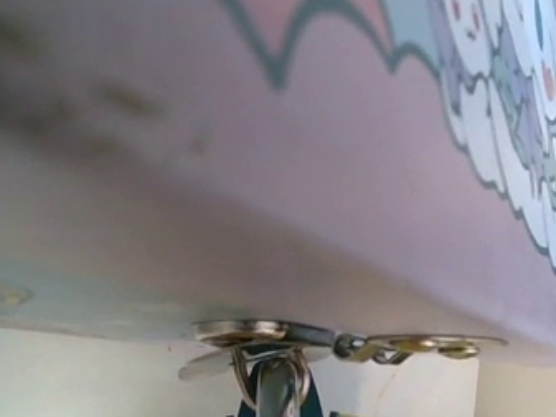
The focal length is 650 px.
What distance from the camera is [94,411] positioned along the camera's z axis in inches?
5.75

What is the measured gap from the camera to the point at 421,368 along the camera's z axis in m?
0.395

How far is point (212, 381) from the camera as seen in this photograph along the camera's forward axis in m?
0.188

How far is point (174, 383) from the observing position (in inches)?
6.79

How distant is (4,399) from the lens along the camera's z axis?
12.4cm

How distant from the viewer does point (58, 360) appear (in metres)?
0.136
